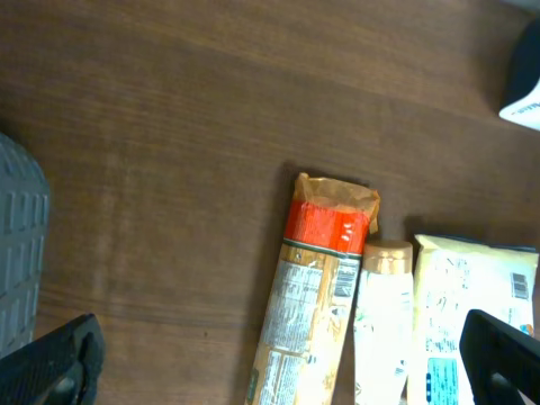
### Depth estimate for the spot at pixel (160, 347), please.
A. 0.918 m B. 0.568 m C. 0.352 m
C

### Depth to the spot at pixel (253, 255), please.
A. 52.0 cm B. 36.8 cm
B

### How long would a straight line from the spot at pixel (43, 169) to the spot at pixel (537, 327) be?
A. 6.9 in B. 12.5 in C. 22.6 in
C

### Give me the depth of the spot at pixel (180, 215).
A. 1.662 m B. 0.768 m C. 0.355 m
C

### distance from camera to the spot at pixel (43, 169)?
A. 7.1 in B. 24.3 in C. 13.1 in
C

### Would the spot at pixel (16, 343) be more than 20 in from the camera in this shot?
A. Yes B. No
B

